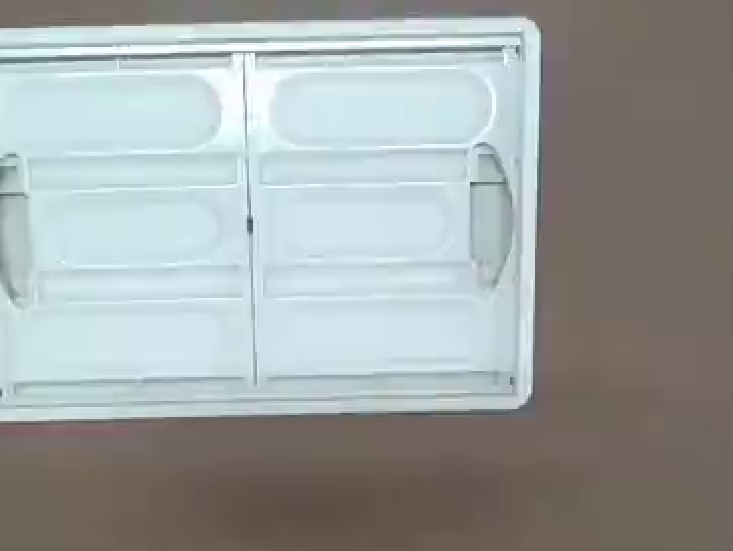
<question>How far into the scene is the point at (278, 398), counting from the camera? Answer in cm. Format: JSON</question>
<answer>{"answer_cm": 58.4}</answer>
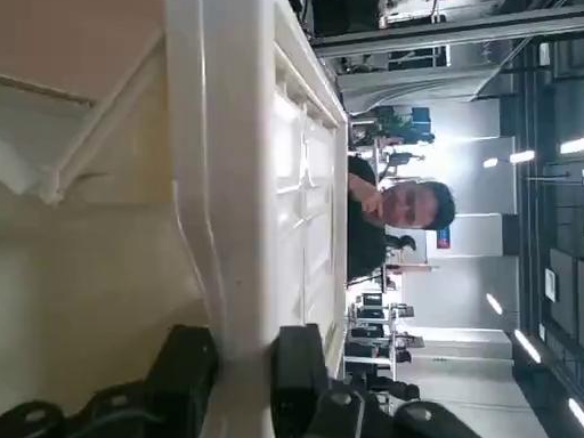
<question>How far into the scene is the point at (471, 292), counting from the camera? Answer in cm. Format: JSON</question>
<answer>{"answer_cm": 653.7}</answer>
